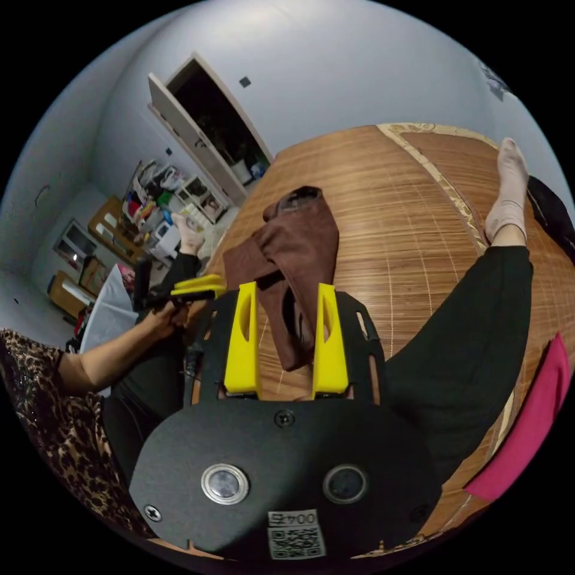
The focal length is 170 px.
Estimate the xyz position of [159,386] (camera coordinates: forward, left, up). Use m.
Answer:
(0.373, 0.400, -0.289)

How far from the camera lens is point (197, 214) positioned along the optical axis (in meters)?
2.543

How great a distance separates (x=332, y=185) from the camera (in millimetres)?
589

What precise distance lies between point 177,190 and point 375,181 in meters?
3.169

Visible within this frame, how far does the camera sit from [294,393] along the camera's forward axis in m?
0.295

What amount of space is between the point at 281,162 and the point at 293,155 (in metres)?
0.121

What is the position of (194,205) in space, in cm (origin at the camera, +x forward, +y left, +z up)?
(246.1, 167.4, 154.1)

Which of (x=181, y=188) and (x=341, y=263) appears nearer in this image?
(x=341, y=263)

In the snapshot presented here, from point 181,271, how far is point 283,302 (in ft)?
2.072

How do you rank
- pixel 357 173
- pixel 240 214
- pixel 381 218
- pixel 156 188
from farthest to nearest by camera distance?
1. pixel 156 188
2. pixel 240 214
3. pixel 357 173
4. pixel 381 218

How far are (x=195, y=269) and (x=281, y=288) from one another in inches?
24.75

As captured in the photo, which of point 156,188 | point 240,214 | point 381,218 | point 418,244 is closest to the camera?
point 418,244

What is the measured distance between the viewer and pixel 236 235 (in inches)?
27.60

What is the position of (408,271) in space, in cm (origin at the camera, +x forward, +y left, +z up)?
(30.6, -25.7, 4.6)

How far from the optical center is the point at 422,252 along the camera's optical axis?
0.305 meters

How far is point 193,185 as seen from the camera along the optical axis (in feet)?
7.700

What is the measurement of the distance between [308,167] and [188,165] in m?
2.780

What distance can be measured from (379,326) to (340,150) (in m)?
1.042

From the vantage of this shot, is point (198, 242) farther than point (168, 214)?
No

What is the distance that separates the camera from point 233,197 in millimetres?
2723

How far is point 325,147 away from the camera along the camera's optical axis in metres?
0.899

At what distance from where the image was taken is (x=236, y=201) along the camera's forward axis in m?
2.749

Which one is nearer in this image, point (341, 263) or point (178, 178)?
point (341, 263)
